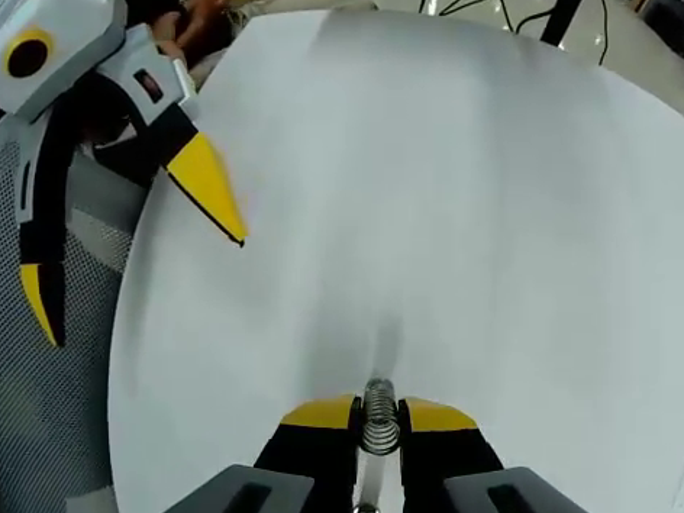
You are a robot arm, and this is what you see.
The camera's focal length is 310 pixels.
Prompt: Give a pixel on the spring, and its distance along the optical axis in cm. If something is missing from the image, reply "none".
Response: (x=378, y=420), 9.6 cm

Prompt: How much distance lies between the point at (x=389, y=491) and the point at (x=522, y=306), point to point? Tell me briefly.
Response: ~14.9 cm

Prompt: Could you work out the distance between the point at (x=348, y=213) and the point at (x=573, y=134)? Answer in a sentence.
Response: That's roughly 22.3 cm.

